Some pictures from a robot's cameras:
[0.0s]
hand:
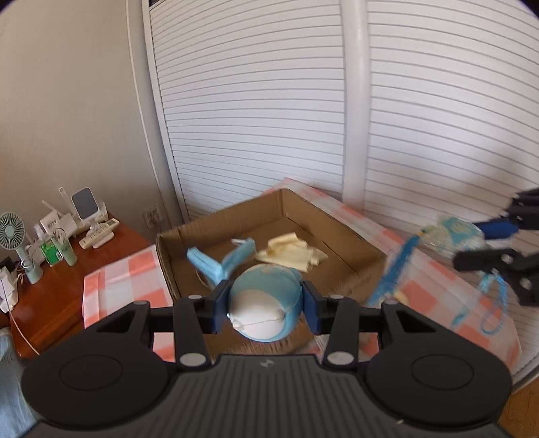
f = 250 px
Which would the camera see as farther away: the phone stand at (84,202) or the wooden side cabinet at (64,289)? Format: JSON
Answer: {"answer": "phone stand"}
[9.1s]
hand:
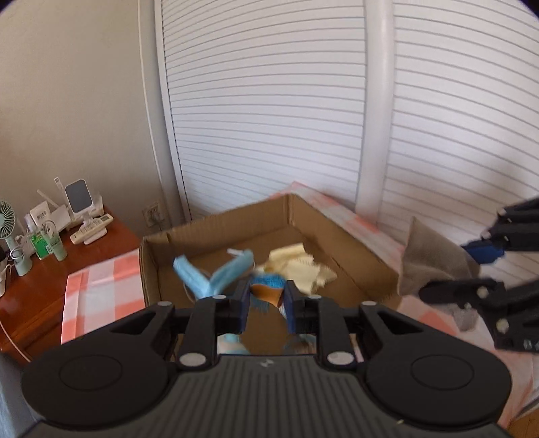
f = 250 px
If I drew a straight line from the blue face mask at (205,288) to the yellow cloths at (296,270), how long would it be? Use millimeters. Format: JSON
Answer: {"answer_mm": 122}
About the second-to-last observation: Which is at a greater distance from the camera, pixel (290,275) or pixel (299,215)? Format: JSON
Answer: {"answer": "pixel (299,215)"}
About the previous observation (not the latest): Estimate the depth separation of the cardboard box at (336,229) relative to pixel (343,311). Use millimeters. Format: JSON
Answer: {"answer_mm": 272}
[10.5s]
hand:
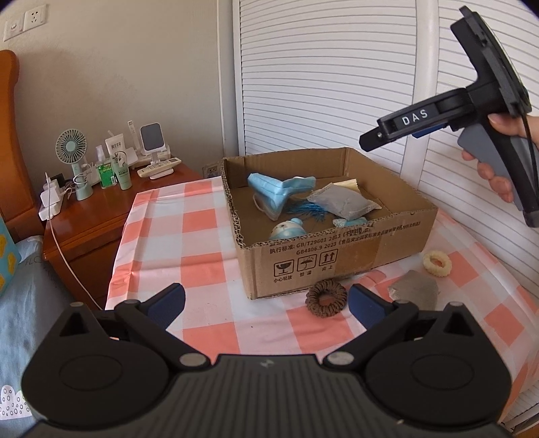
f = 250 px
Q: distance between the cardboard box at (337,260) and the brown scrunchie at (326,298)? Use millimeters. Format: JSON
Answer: {"answer_mm": 43}
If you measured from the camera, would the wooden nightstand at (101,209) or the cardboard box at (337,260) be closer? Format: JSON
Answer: {"answer": "cardboard box"}
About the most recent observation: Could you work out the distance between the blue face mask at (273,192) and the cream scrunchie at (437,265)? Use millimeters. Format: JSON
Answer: {"answer_mm": 248}
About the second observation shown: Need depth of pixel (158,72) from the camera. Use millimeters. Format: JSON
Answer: {"answer_mm": 731}
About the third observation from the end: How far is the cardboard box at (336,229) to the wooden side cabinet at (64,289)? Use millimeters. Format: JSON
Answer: {"answer_mm": 611}
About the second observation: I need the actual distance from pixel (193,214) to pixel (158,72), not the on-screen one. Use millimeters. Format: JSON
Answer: {"answer_mm": 595}
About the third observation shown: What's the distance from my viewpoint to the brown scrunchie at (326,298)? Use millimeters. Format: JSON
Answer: {"answer_mm": 255}
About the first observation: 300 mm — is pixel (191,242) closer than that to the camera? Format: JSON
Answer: {"answer": false}
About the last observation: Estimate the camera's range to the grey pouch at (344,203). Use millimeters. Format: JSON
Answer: {"answer_mm": 336}
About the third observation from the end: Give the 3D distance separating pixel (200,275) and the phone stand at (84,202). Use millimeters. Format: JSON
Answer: {"answer_mm": 455}
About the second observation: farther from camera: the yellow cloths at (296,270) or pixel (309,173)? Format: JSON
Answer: {"answer": "pixel (309,173)"}
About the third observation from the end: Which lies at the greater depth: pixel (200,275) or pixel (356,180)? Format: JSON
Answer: {"answer": "pixel (356,180)"}
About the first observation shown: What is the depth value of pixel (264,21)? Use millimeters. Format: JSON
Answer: {"answer_mm": 437}
